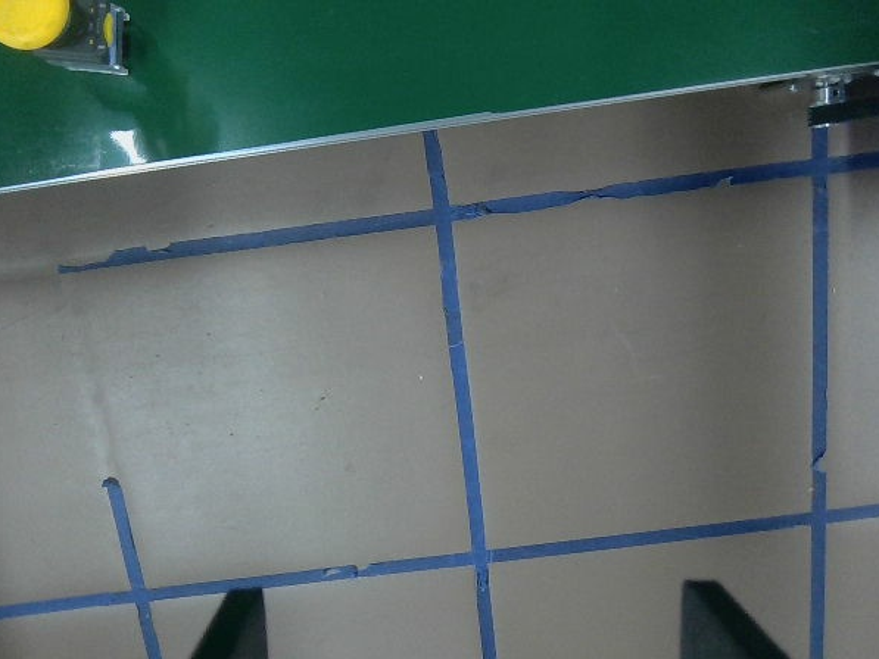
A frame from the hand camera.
L/R of the yellow button at column 18, row 22 w.r.t. gripper: Left.
fingertip plane to the yellow button at column 18, row 22: 15 centimetres.
